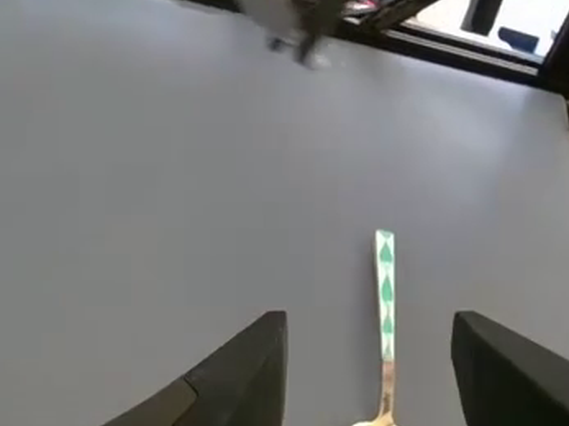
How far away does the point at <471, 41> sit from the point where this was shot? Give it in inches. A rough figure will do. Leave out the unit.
24

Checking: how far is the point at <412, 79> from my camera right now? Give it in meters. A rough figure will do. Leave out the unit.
0.54

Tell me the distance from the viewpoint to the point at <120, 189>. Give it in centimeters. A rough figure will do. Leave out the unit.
31

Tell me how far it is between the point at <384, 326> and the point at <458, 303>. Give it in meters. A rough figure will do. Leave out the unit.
0.05

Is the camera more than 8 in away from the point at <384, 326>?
Yes.

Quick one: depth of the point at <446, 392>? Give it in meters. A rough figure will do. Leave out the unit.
0.23

